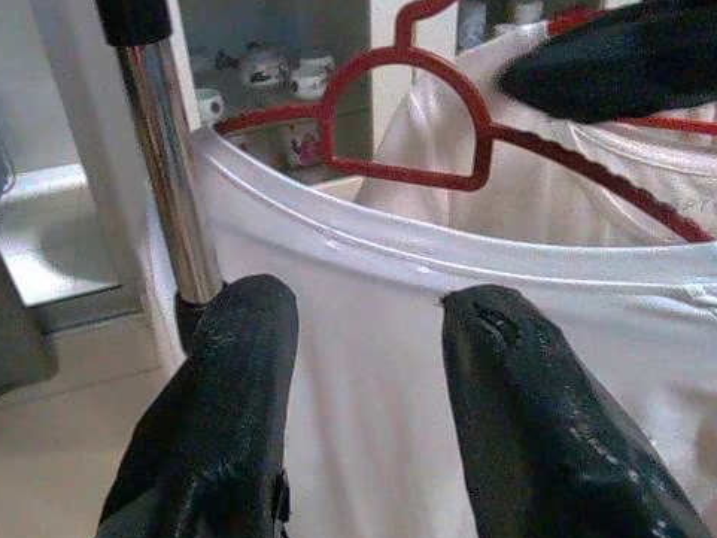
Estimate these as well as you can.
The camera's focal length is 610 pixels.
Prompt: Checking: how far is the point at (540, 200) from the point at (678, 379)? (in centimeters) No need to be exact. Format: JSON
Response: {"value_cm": 18}

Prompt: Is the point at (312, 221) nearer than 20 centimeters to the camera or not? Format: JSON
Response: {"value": false}

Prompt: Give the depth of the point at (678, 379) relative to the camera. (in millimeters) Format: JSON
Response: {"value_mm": 281}

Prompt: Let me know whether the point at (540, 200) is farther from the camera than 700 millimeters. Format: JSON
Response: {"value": false}

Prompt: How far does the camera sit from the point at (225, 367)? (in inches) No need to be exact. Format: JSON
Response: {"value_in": 3}

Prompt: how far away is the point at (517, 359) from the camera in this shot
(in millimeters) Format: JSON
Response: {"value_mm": 75}

